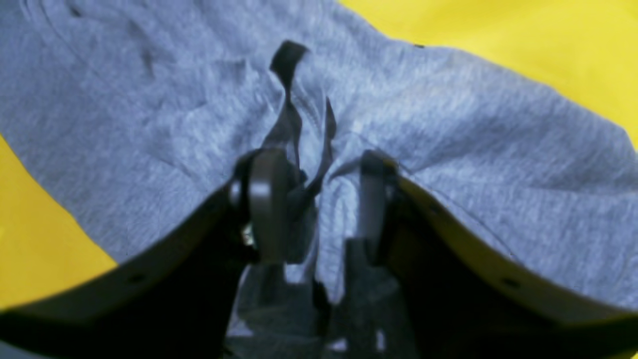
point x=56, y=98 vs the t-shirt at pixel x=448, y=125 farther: Point x=56, y=98
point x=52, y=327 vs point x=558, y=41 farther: Point x=558, y=41
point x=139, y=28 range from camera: 17.0 cm
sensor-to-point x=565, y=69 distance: 14.8 cm
